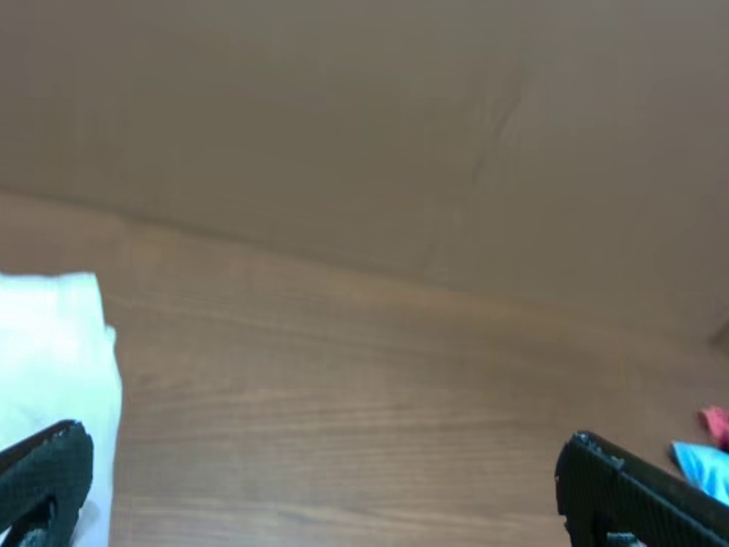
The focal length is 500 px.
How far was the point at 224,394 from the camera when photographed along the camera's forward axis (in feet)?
1.53

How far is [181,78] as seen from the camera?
533mm

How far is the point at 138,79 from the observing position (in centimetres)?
52.6

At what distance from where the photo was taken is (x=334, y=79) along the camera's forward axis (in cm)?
56.7

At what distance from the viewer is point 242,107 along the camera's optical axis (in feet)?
1.86

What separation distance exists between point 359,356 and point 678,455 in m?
0.44

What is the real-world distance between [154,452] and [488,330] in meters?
0.50

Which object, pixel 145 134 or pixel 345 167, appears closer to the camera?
pixel 145 134

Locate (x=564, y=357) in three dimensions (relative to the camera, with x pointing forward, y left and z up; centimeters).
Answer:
(76.7, -30.0, -12.7)

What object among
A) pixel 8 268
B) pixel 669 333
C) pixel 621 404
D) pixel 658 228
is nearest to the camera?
pixel 8 268

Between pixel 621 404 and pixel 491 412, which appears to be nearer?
pixel 491 412

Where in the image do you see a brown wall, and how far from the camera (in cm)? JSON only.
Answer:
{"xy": [327, 107], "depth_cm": 58.4}

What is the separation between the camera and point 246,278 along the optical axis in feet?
2.02

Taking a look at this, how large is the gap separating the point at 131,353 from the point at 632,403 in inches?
26.94

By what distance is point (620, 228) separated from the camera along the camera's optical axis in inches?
31.07

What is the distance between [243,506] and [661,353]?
2.653ft

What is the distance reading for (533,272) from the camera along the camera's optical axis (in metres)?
0.82

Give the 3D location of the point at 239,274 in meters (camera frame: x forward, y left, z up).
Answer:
(0.620, 0.160, -0.001)
